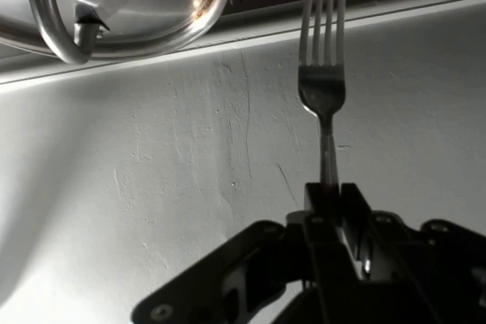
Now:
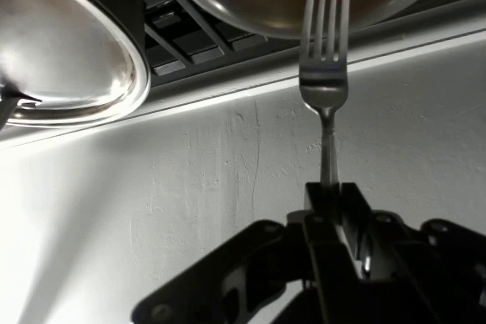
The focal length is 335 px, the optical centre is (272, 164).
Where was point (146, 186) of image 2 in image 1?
[130, 135]
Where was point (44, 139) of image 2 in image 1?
out of view
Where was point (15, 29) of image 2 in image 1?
out of view
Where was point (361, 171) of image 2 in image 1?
[343, 116]
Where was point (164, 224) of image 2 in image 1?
[155, 170]
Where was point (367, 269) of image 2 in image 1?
on the gripper
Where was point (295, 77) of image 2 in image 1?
[281, 33]
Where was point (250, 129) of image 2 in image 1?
[239, 80]
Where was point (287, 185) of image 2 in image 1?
[278, 130]
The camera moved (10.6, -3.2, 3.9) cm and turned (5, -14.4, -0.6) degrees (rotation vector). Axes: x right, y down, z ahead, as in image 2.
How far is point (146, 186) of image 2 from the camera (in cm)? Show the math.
Same point in image 1: (130, 135)
Lens distortion: small
Corrected for the turn = (130, 135) rotated by (-5, 14.4, 0.6) degrees = (222, 164)
Parallax in x = 222 - 146 = 76 px
Pixels from centre = 222 - 272 = -50 px
Depth = (focal length · move right - pixels from centre · move ahead) / parallax = (335 · 10.6 - (-50) · 3.9) / 76 = (3551 - (-195)) / 76 = 3746 / 76 = 49.3 cm
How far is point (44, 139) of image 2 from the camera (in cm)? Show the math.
Same point in image 1: out of view, so can't triangulate
Estimated depth ≈ 62.0 cm
